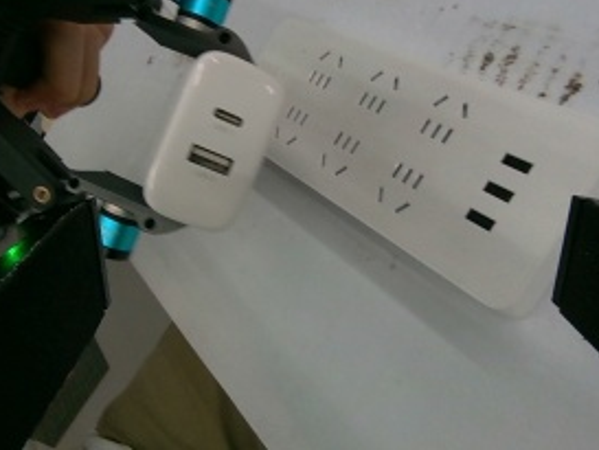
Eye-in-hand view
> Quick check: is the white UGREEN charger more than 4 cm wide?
No
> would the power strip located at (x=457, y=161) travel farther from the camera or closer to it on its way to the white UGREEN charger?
closer
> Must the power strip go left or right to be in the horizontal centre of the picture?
left
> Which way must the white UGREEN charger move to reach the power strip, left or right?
right
